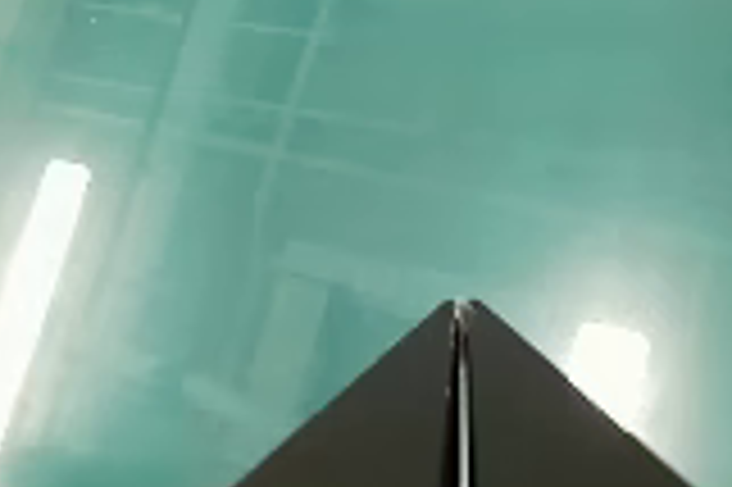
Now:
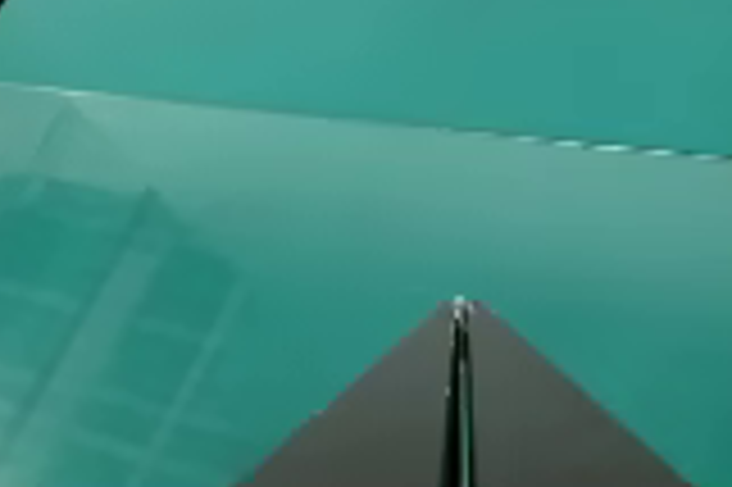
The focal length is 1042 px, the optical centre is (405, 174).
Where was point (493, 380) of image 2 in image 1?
on the gripper
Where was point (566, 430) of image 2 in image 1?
on the gripper
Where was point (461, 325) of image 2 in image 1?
on the gripper
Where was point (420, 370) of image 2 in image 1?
on the gripper
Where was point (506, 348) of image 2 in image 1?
on the gripper
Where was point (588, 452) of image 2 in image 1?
on the gripper
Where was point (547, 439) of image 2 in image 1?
on the gripper
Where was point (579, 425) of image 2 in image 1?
on the gripper
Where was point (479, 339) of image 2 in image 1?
on the gripper
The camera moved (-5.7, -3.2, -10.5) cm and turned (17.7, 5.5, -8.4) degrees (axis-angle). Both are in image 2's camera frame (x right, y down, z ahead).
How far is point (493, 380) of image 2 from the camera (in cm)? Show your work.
Match in image 1: it moves with the camera, so can't triangulate
Estimated depth ≈ 13.8 cm
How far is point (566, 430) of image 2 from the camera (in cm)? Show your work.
Match in image 1: it moves with the camera, so can't triangulate
Estimated depth ≈ 12.1 cm
